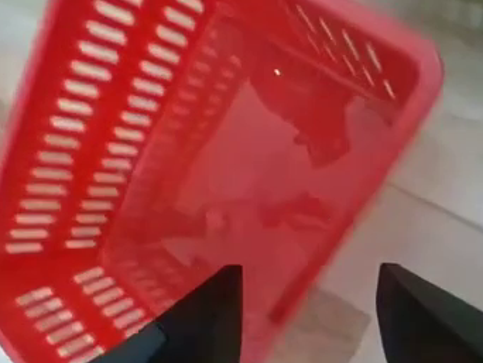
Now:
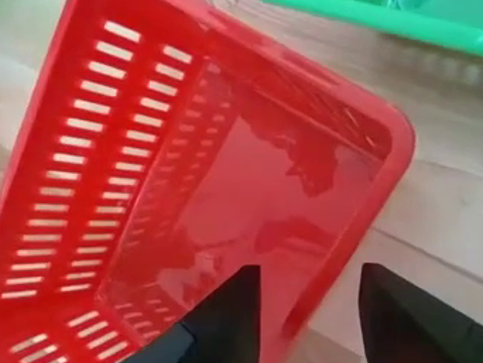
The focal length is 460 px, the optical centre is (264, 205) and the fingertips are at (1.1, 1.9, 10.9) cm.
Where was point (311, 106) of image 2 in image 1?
[327, 51]
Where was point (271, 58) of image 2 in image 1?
out of view
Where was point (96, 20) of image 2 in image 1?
out of view
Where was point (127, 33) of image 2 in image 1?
out of view
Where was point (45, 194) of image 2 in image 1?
[49, 148]
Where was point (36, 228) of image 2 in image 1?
[39, 183]
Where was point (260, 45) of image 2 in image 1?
out of view
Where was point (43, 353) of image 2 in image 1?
[49, 308]
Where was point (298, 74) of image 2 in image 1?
[320, 4]
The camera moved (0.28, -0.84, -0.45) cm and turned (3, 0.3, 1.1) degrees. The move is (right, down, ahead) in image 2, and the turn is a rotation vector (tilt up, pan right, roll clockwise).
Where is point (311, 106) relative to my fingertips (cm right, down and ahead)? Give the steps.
In image 1: (327, 51)
Lens distortion: small
Corrected for the turn = (327, 51) rotated by (-3, -0.3, -1.1) degrees = (321, 76)
Disparity in y = 76 - 106 = -30 px
Pixels from centre = 76 - 205 = -129 px
Depth = (focal length * move down - pixels from centre * move ahead) / disparity = (460 * (-0.84) - (-129) * (-0.45)) / (-30) = (-386.4 - 58.05) / (-30) = -444.45 / (-30) = 14.8 cm
Right of the camera = (x - centre x) * depth / focal length = (311 - 264) * 14.8 / 460 = 1.5 cm
Down from the camera = (y - centre y) * depth / focal length = (106 - 205) * 14.8 / 460 = -3.2 cm
From the fingertips = (right, down, depth) - fingertips = (1.5, -3.2, 14.8) - (1.1, 1.9, 10.9) = (0.4, -5.1, 3.9) cm
If I closed now, would that point be between the fingertips? no
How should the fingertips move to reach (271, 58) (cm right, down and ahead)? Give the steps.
In image 1: out of view, so can't triangulate
Depth ≈ 11.6 cm
Right of the camera = (x - centre x) * depth / focal length = (271 - 264) * 11.6 / 460 = 0.2 cm
Down from the camera = (y - centre y) * depth / focal length = (58 - 205) * 11.6 / 460 = -3.7 cm
From the fingertips = (right, down, depth) - fingertips = (0.2, -3.7, 11.6) - (1.1, 1.9, 10.9) = (-0.9, -5.6, 0.7) cm
If I closed now, would that point be between the fingertips? no
